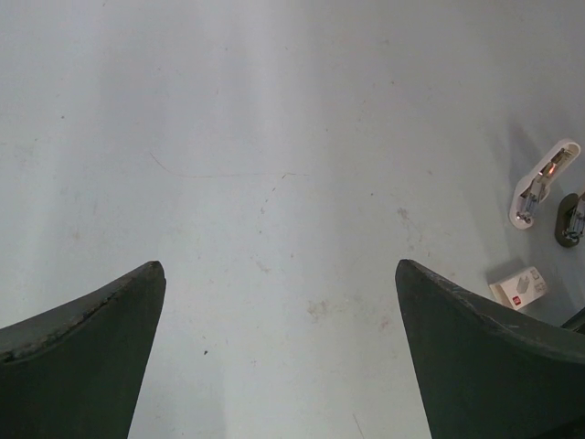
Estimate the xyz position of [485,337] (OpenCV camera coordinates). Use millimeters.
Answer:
(41, 25, 83)

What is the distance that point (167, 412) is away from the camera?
30.9cm

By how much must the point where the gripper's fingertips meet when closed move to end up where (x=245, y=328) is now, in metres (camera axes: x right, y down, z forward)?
(-0.037, 0.079, 0.199)

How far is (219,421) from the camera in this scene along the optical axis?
0.32 meters

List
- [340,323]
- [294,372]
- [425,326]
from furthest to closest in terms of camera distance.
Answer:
[340,323] → [294,372] → [425,326]

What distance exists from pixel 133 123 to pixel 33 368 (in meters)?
0.37

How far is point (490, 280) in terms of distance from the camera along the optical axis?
427 mm

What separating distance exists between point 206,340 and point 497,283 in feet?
0.99

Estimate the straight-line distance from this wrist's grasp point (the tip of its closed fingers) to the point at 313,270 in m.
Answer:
0.24

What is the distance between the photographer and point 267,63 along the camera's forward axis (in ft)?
1.56

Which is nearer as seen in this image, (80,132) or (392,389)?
(392,389)

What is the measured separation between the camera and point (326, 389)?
0.34m

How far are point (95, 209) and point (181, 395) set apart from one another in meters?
0.18

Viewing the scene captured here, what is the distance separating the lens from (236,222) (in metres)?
0.39

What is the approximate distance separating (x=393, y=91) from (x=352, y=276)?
0.842ft

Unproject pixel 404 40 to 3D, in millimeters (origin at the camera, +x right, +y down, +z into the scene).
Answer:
(156, -249, 549)

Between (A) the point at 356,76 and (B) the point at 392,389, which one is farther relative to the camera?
(A) the point at 356,76

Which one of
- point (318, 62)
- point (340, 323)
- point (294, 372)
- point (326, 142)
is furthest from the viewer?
point (318, 62)

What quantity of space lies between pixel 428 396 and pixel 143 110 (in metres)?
0.39

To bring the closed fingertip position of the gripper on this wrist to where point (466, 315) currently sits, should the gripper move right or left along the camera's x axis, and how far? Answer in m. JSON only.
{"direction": "right", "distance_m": 0.046}

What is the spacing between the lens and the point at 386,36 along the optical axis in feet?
1.78

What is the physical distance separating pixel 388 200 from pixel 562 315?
0.749 ft

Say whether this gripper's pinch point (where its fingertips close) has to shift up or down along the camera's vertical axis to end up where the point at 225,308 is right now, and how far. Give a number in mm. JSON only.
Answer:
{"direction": "down", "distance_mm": 62}

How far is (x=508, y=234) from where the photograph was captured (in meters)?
0.46

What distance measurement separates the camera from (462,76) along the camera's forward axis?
21.56 inches

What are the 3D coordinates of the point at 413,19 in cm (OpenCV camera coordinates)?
(17.6, -29.1, 57.2)
